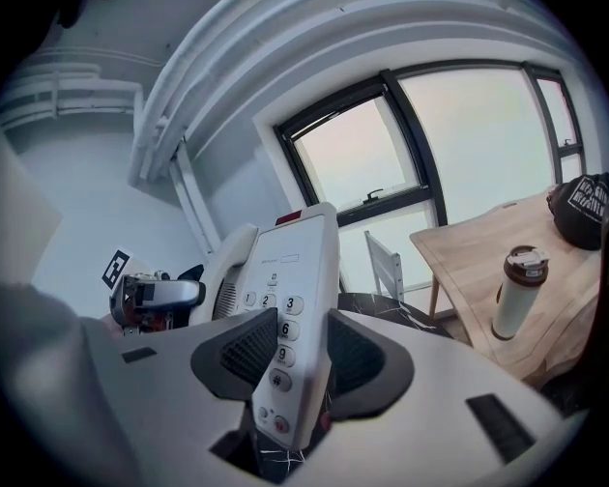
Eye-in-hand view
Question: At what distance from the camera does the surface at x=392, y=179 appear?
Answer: 90.9 cm.

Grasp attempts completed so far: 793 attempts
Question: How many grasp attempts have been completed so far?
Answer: So far, 793 grasp attempts have been completed.

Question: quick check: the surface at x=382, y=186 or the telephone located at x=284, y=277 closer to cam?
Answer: The telephone located at x=284, y=277.

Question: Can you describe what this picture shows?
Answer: A gripper with black fingers holds a white push-button phone in a room with large dark-framed windows, white pipes overhead and a wooden table with a tumbler on it.

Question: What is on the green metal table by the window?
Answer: The table is light wood, not green metal; a tumbler and a black item are on it.

